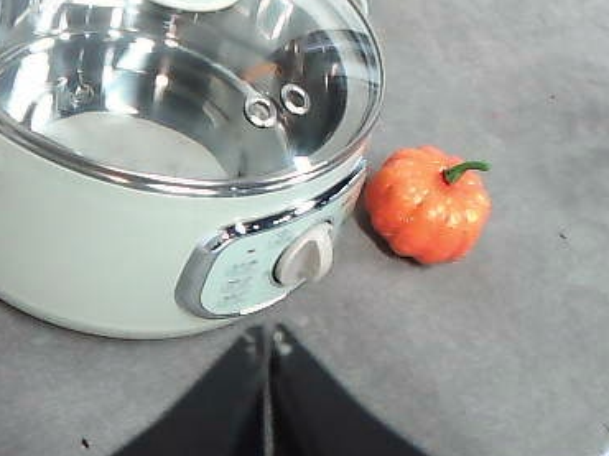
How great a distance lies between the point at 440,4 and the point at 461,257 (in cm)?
34.1

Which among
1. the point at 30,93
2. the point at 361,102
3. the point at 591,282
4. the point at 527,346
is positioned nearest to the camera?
the point at 361,102

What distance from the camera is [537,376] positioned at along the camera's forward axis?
19.19 inches

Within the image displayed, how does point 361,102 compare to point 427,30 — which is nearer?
point 361,102

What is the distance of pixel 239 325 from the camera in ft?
1.427

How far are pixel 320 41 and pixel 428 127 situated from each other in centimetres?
20.4

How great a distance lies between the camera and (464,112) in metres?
0.652

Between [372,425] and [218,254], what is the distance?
0.243m

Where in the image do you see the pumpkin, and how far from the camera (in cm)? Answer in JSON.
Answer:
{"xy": [427, 204], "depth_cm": 48.3}

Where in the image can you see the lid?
[145,32]

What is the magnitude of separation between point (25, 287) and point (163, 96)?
7.48 inches

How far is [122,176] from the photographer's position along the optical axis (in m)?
0.296

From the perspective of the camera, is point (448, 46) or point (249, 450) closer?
point (249, 450)

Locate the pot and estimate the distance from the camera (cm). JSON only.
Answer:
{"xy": [114, 214], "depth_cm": 30.7}

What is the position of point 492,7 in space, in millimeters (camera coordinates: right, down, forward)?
(199, -234, 795)

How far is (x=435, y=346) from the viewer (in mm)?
475

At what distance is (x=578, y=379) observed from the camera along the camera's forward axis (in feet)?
1.629

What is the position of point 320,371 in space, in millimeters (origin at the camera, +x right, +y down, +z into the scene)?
(2, 21, 111)

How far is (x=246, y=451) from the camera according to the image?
0.106 meters

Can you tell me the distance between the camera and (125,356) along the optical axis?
399 millimetres
